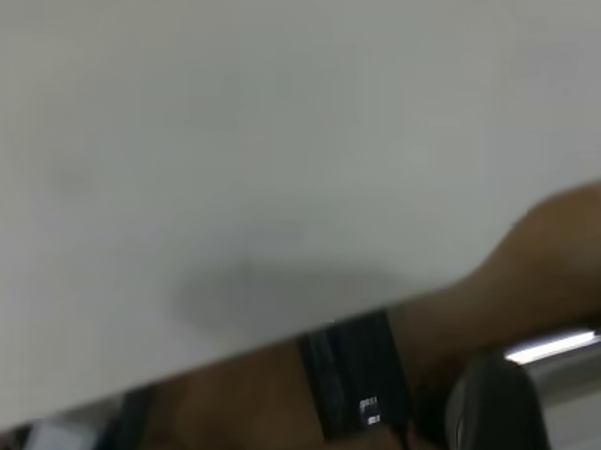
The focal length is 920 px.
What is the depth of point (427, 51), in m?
0.425
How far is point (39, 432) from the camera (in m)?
1.256
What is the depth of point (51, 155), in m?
0.419
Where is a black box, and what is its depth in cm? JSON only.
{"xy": [357, 375], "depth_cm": 128.5}
